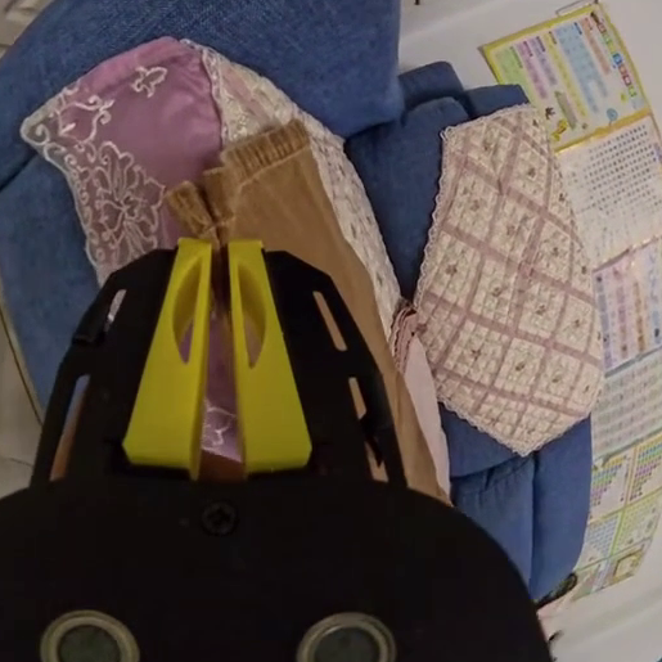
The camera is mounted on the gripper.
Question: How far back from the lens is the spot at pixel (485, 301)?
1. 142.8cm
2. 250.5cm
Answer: 1. 142.8cm

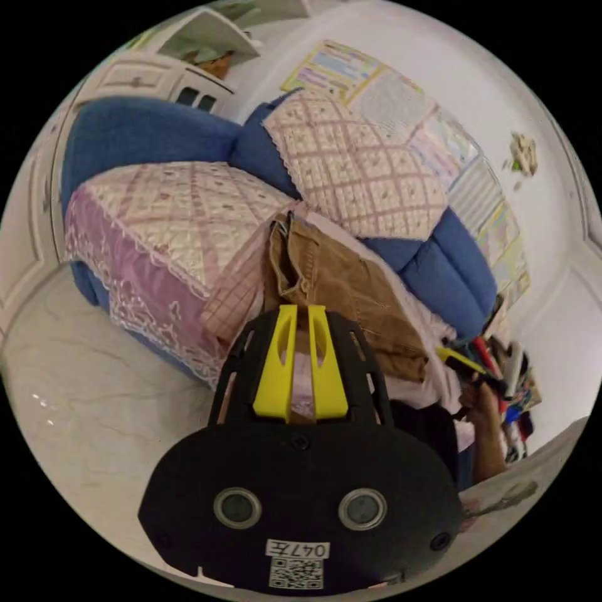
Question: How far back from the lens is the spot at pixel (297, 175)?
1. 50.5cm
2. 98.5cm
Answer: 2. 98.5cm

